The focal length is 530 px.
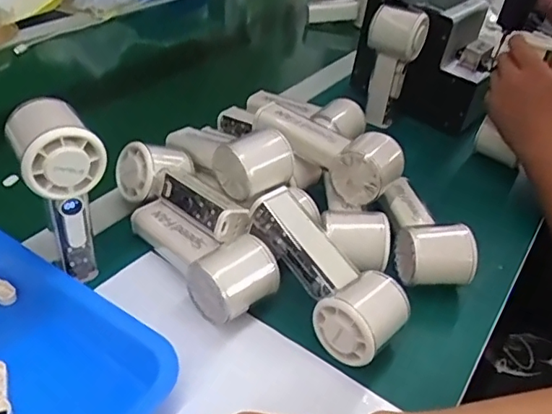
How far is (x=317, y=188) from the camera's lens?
628 millimetres

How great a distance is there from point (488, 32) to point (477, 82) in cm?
27.5

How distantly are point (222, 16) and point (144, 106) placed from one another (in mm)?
303

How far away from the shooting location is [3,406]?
357 millimetres

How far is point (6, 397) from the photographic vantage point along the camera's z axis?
36.2cm

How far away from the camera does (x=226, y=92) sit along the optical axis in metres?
1.485

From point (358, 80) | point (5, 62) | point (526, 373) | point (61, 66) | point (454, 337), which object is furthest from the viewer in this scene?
point (61, 66)

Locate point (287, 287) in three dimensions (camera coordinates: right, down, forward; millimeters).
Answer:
(11, 73, 476)

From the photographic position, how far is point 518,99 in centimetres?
63.0

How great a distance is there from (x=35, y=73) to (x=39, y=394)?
38.52 inches

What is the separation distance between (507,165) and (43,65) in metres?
0.982

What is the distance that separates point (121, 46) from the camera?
1039 millimetres

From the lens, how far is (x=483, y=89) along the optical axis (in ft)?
2.270

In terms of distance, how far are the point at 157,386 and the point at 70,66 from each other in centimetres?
102.6

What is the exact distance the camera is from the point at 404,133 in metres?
0.750

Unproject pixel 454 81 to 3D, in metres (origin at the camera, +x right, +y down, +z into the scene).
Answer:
(0.239, -0.168, 0.718)

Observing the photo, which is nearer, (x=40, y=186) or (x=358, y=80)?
(x=40, y=186)

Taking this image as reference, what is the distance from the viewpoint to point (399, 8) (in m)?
0.690

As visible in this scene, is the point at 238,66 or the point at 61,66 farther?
the point at 238,66

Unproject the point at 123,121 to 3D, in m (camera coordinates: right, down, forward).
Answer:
(-0.383, -0.215, 1.349)

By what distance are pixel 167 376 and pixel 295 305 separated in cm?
13.9

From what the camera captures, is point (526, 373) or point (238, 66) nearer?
point (526, 373)

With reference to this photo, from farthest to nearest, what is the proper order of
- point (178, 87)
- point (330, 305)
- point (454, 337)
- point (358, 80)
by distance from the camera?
1. point (178, 87)
2. point (358, 80)
3. point (454, 337)
4. point (330, 305)
